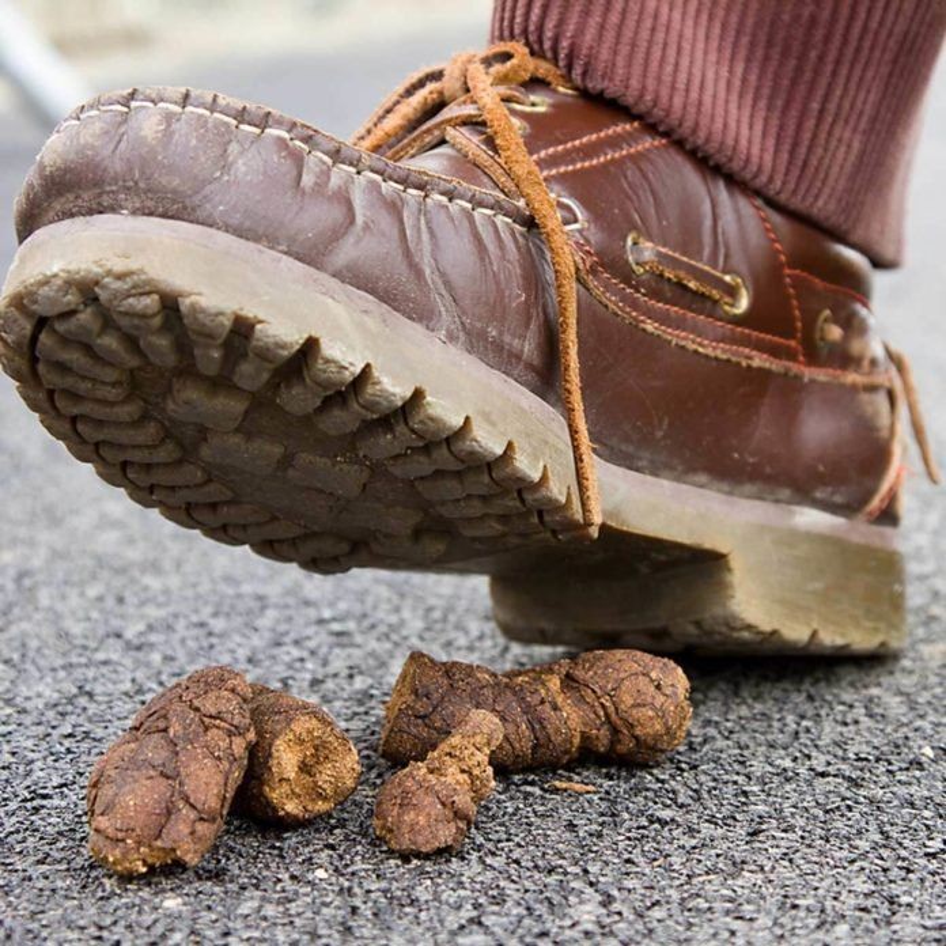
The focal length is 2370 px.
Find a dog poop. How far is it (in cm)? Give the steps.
Position in the image: (544, 710)
Endpoints: (386, 712), (688, 707)
Apparent size = √((688 − 386)² + (712 − 707)²) = 302 px
Physical size ≈ 7.6 cm
Depth = focal length × physical size ÷ apparent size = 2370 × 7.6 ÷ 302 = 59.6 cm
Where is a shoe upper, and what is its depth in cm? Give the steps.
Position in the image: (479, 272)
Endpoints: (78, 109), (893, 394)
Apparent size = √((893 − 78)² + (394 − 109)²) = 863 px
Physical size ≈ 23.3 cm
Depth = focal length × physical size ÷ apparent size = 2370 × 23.3 ÷ 863 = 64.0 cm
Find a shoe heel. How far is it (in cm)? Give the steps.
Position in the image: (723, 597)
Endpoints: (495, 613), (903, 589)
Apparent size = √((903 − 495)² + (613 − 589)²) = 409 px
Physical size ≈ 11.6 cm
Depth = focal length × physical size ÷ apparent size = 2370 × 11.6 ÷ 409 = 67.2 cm
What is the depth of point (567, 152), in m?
0.642
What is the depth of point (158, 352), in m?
0.543
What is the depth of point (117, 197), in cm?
55.6
